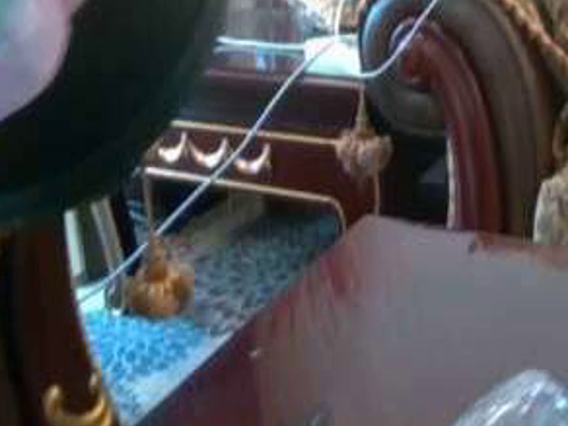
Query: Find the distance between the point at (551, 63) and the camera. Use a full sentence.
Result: The range from the camera to the point at (551, 63) is 93.5 centimeters.
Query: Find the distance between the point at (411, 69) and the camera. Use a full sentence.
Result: The range from the camera to the point at (411, 69) is 99.2 centimeters.
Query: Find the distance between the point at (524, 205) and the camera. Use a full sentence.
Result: The range from the camera to the point at (524, 205) is 94.0 centimeters.
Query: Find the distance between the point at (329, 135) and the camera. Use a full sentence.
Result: The range from the camera to the point at (329, 135) is 122.8 centimeters.
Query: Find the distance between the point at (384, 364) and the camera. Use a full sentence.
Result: The range from the camera to the point at (384, 364) is 39.3 centimeters.
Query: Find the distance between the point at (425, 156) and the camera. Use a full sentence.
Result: The range from the camera to the point at (425, 156) is 105.9 centimeters.
